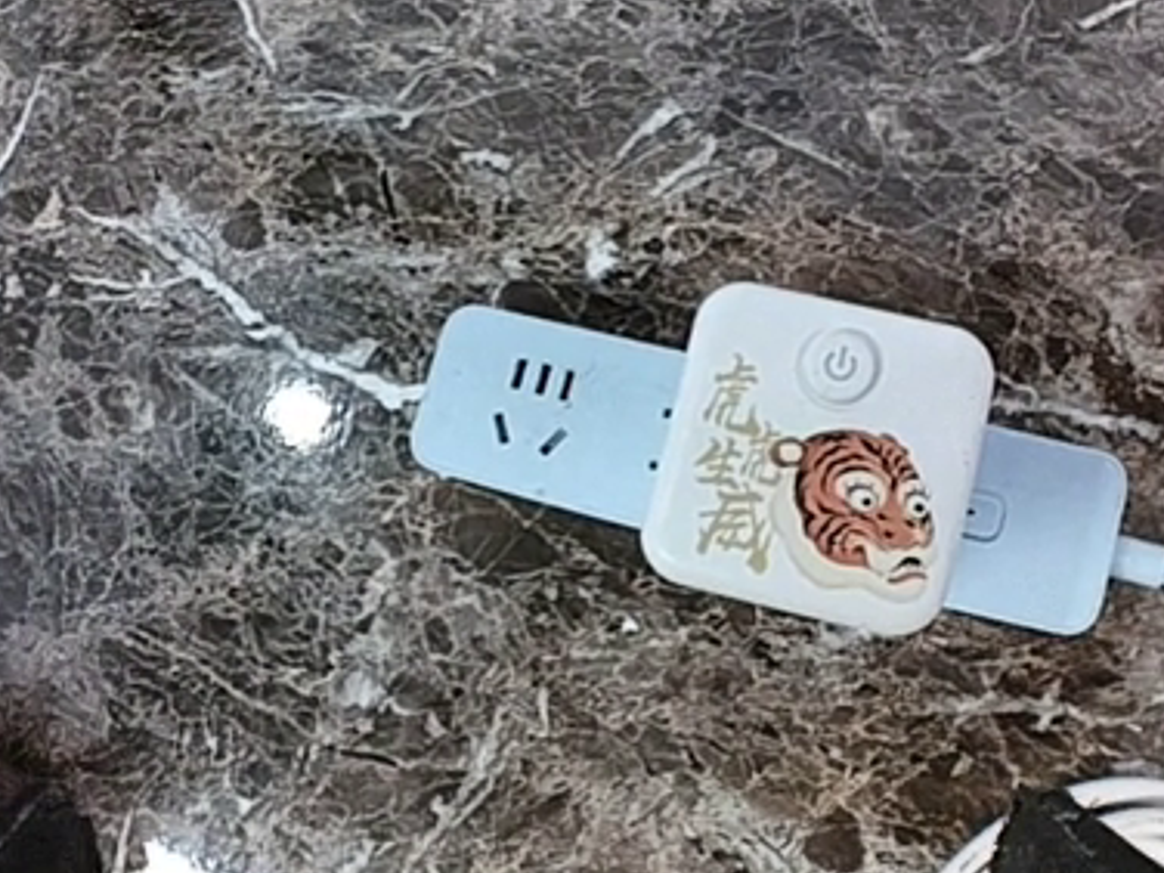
Input: Assess: is the white tiger-printed cube adapter too wide for a finger spread of 7 centimeters? True or false?
Output: False
Input: Horizontal direction for moving the white tiger-printed cube adapter to the light blue power strip? (left/right)
Output: left
